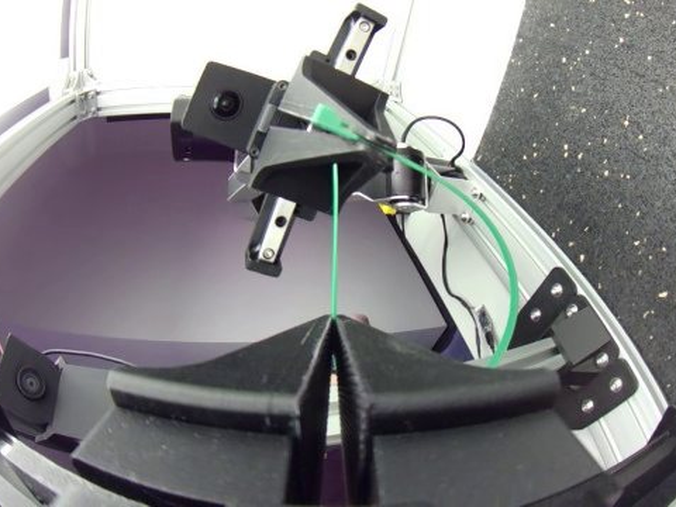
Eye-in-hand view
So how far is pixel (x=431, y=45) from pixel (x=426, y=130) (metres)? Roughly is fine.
0.19
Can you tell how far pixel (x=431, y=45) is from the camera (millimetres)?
522
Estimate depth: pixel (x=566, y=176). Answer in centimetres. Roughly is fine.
28
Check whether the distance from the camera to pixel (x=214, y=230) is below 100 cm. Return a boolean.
False
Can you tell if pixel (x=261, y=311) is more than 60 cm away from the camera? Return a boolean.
True
